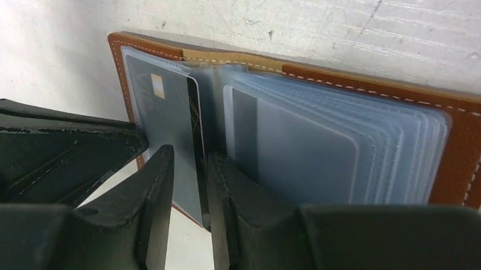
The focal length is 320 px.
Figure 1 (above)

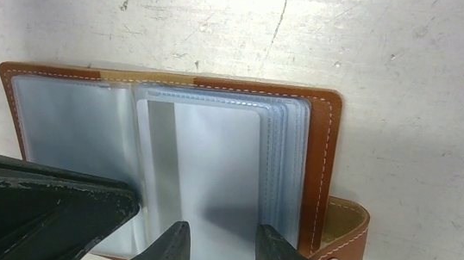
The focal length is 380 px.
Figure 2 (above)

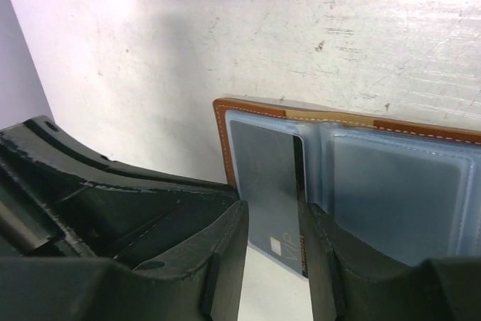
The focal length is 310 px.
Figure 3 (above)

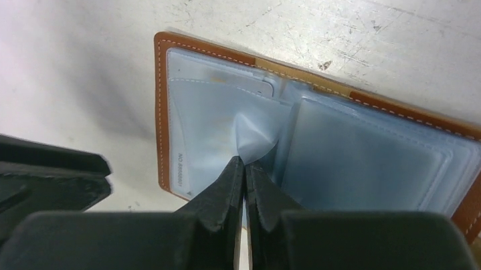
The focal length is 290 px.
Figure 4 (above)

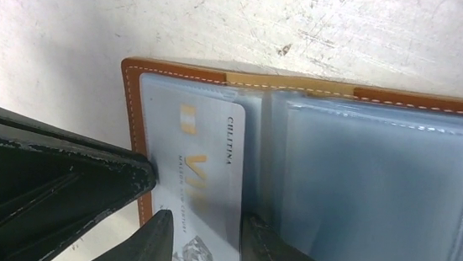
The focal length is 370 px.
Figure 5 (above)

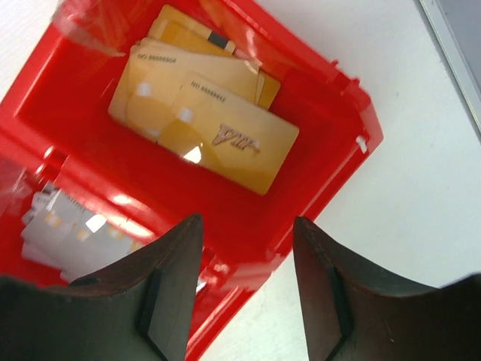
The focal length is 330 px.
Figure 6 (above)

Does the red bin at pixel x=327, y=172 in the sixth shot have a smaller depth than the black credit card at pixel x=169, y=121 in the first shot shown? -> No.
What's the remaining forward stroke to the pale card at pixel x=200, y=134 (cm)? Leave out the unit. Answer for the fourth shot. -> 1.7
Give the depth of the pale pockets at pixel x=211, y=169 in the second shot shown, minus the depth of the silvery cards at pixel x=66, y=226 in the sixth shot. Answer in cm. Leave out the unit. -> -8.6
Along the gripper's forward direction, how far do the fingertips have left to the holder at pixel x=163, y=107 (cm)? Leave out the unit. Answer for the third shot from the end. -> 3.4
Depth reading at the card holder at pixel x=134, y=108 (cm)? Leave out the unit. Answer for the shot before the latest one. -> 16.8
